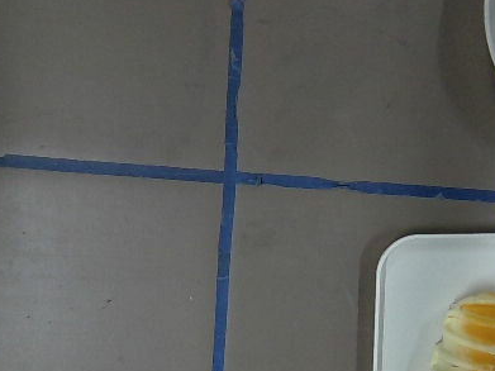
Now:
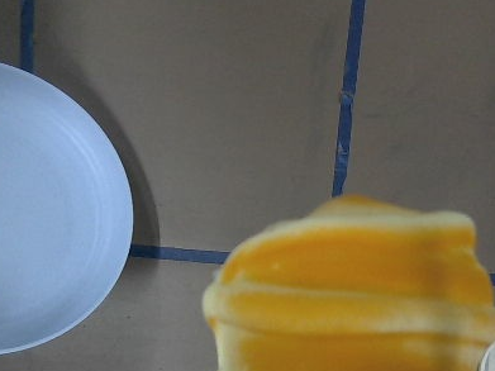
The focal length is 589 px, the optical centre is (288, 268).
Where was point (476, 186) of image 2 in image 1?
[369, 95]
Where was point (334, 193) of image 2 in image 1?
[229, 102]
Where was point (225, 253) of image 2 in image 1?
[123, 164]
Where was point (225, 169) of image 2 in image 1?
[117, 76]
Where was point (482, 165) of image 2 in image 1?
[374, 73]
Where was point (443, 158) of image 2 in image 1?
[336, 66]
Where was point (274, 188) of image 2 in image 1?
[167, 96]
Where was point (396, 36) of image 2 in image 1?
out of view
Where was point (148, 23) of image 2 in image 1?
out of view
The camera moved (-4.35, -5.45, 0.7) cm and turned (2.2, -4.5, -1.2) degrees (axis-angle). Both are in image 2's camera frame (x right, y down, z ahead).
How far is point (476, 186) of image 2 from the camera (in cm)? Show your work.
Match in image 1: (369, 95)
Lens distortion: small
With the camera's turn undone = (369, 95) rotated by (-2.2, 4.5, 1.2) degrees = (419, 119)
Parallax in y = 119 - 186 = -67 px
Pixels from centre = 119 - 268 = -149 px
Depth = (focal length * move down - pixels from centre * move ahead) / parallax = (589 * (-5.45) - (-149) * 0.7) / (-67) = (-3210.05 - (-104.3)) / (-67) = -3105.75 / (-67) = 46.4 cm
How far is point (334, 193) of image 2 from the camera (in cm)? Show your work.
Match in image 1: (229, 102)
Lens distortion: small
With the camera's turn undone = (229, 102) rotated by (-2.2, 4.5, 1.2) degrees = (279, 126)
Parallax in y = 126 - 193 = -67 px
Pixels from centre = 126 - 268 = -142 px
Depth = (focal length * move down - pixels from centre * move ahead) / parallax = (589 * (-5.45) - (-142) * 0.7) / (-67) = (-3210.05 - (-99.4)) / (-67) = -3110.65 / (-67) = 46.4 cm
